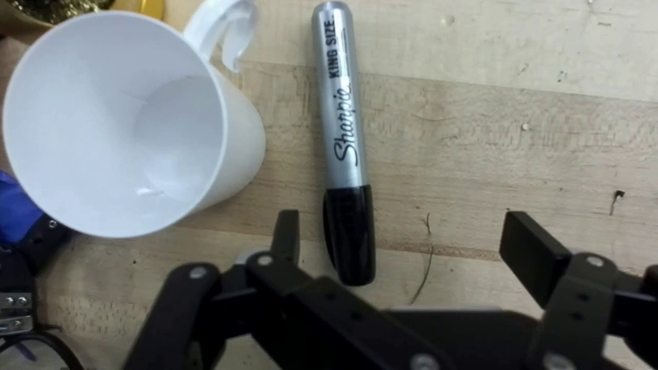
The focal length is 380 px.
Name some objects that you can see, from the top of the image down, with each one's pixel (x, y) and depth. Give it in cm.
1. white mug: [116, 124], 17.6 cm
2. blue object: [18, 213], 20.4 cm
3. black and silver marker: [348, 217], 18.3 cm

